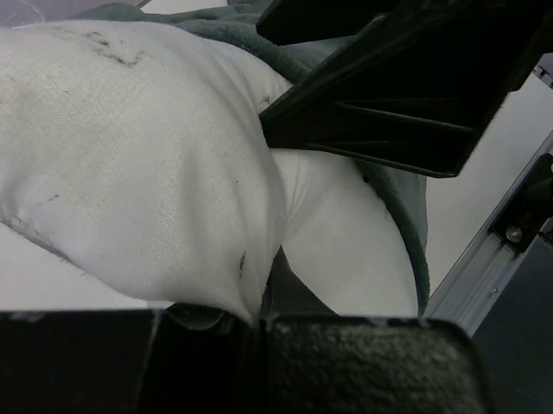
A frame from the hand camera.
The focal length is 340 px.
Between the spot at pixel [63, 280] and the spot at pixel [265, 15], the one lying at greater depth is the spot at pixel [63, 280].
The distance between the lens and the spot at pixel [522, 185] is 60 centimeters.
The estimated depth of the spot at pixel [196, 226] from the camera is 10 centimeters.
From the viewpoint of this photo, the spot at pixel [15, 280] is 47 centimeters away.
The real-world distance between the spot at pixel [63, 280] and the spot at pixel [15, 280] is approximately 6 centimeters.
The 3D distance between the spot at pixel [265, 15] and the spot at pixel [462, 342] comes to 18 centimeters.
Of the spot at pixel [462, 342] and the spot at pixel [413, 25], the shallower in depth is the spot at pixel [462, 342].
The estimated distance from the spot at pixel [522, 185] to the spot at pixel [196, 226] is 68 centimeters.
